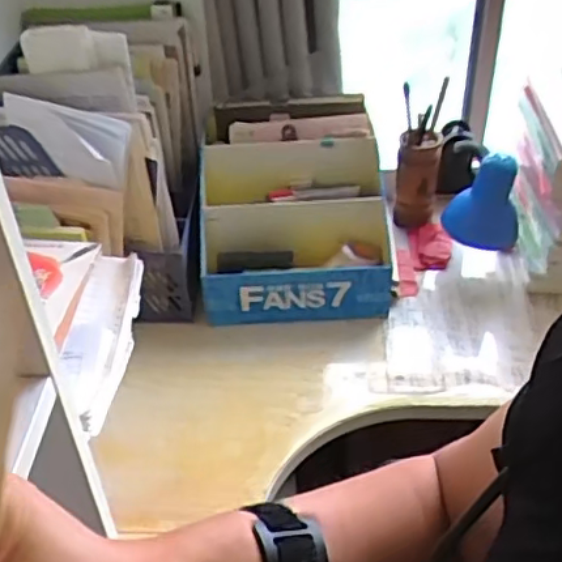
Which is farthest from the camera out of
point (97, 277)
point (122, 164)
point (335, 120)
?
point (335, 120)

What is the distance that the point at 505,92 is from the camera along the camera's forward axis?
1508 mm

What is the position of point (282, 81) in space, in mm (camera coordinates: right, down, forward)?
(3, -321, 1194)

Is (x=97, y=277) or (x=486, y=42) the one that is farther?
(x=486, y=42)

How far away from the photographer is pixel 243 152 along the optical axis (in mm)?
1108

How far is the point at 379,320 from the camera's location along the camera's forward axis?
3.505 ft

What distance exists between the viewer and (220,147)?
110.5cm

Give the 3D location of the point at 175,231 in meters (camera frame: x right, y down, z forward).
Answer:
(-0.145, -0.068, 1.008)

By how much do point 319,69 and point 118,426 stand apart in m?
0.687

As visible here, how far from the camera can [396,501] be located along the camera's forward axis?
38.4 centimetres

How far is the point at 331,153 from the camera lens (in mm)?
1126

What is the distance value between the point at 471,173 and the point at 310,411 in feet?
1.885

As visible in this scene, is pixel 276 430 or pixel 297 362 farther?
pixel 297 362

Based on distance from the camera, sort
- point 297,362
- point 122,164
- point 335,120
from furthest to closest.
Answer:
1. point 335,120
2. point 297,362
3. point 122,164

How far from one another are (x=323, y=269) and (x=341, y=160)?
20.1 cm

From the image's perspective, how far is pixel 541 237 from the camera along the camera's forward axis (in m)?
1.149

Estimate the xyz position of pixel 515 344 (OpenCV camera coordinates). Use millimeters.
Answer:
(321, 87, 1014)

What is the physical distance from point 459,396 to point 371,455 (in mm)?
138

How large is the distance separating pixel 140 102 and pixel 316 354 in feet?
1.430

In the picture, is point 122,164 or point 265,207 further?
point 265,207

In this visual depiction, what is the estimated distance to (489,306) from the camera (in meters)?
1.120

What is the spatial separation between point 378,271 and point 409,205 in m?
0.238

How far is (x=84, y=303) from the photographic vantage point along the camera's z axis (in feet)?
2.456
